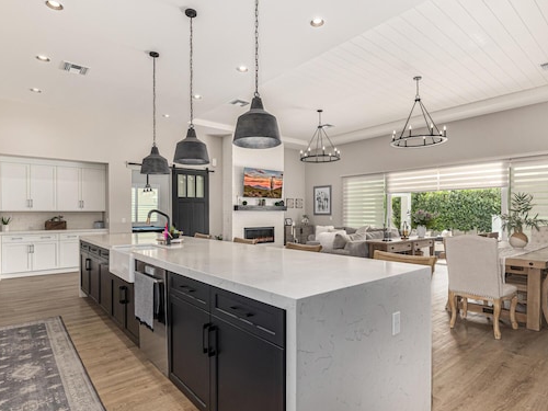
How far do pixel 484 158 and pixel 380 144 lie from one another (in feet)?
8.49

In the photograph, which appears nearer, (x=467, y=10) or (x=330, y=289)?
(x=330, y=289)

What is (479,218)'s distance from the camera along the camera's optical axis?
10161mm

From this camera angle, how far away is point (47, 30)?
12.3 ft

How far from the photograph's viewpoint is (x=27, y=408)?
6.82 ft

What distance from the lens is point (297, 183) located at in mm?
11000

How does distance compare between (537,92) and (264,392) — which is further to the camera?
(537,92)

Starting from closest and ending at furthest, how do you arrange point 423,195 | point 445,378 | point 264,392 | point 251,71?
point 264,392, point 445,378, point 251,71, point 423,195

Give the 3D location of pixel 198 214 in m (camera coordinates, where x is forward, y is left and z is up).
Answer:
(8.66, 1.91, -0.23)

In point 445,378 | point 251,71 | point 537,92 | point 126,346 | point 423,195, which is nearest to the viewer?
point 445,378

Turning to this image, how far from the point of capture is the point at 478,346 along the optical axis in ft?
9.90

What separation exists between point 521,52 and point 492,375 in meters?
4.24

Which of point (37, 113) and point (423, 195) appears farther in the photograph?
point (423, 195)

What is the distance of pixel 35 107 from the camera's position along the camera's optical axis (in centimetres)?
650

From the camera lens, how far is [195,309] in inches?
77.4

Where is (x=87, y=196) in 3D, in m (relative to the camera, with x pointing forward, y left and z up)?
(7.22, 3.95, 0.18)

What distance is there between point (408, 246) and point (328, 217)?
13.1 ft

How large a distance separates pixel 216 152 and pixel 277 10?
19.2 feet

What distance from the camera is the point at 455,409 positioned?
6.74ft

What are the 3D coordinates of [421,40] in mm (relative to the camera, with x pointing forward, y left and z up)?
(4268, -1821, 2039)

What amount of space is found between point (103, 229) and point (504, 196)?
828cm

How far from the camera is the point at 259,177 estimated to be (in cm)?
907

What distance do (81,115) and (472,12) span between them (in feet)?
22.5
